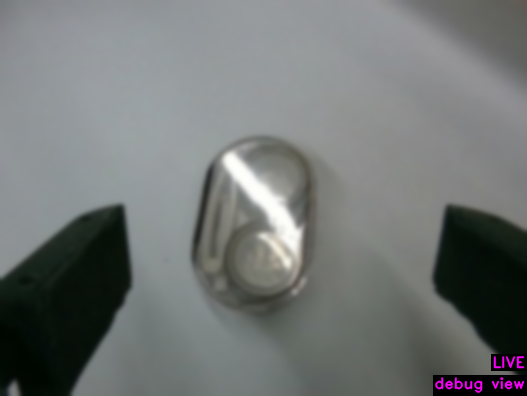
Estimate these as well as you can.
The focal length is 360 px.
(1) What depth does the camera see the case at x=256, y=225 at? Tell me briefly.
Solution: Measured from the camera, the case at x=256, y=225 is 124mm away.
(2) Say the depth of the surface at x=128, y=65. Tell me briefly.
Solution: The surface at x=128, y=65 lies at roughly 180mm from the camera.
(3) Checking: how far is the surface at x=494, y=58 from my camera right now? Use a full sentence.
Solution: The distance from the camera to the surface at x=494, y=58 comes out to 160mm.
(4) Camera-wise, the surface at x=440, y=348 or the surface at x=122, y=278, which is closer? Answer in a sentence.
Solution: In the depth comparison of the surface at x=440, y=348 and the surface at x=122, y=278, the closer one is the surface at x=122, y=278.
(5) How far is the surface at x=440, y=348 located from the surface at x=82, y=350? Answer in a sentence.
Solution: The 3D distance between the surface at x=440, y=348 and the surface at x=82, y=350 comes to 106mm.
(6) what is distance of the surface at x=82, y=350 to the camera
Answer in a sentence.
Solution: The surface at x=82, y=350 has a depth from the camera of 69mm.
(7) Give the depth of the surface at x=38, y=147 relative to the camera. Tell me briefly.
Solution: The depth of the surface at x=38, y=147 is 164mm.
